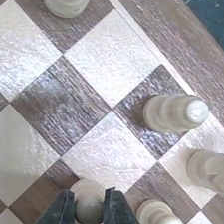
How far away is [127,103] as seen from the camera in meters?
0.187

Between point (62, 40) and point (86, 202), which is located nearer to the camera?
point (86, 202)

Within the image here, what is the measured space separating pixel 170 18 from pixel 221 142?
0.195 ft

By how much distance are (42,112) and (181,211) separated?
0.076 meters

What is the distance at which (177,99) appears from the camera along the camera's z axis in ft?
0.516

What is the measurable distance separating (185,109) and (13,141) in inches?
2.85

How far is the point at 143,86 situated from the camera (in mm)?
188

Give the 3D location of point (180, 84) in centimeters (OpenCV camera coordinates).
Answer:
(3.0, -1.2, 19.2)

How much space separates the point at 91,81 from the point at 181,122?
48 millimetres

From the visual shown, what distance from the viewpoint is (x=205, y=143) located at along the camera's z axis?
194mm

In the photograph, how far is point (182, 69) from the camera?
0.192 metres

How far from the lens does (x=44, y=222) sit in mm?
110

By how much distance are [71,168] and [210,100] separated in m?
0.069

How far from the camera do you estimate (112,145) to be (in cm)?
18.5

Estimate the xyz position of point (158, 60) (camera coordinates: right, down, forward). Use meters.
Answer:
(0.020, -0.022, 0.190)

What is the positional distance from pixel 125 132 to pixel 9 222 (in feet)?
0.202

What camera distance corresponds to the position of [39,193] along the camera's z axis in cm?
17.8

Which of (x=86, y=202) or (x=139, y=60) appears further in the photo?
(x=139, y=60)

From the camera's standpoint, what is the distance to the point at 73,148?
0.181 metres

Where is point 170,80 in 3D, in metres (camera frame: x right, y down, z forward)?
(0.026, -0.014, 0.191)

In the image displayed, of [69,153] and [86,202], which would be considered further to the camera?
[69,153]
